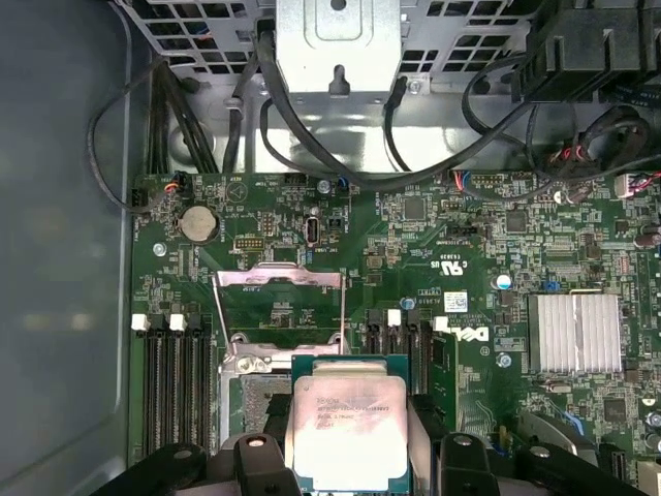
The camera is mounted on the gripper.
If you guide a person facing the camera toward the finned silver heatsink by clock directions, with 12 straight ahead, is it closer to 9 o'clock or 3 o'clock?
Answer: 9 o'clock
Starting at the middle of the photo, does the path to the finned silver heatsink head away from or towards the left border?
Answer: away from
